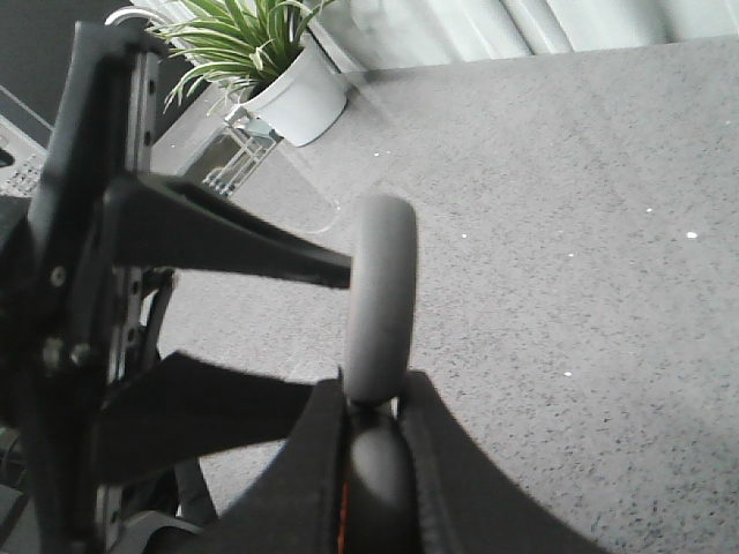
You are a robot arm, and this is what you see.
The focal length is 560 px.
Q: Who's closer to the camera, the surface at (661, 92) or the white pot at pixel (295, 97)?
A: the surface at (661, 92)
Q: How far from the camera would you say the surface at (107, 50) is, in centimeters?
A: 15.8 centimeters
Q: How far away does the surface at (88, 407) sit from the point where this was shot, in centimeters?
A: 17.1 centimeters
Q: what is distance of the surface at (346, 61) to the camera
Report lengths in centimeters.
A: 114.5 centimeters
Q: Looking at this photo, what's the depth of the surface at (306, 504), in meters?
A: 0.071 meters
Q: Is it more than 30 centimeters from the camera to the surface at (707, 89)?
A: yes
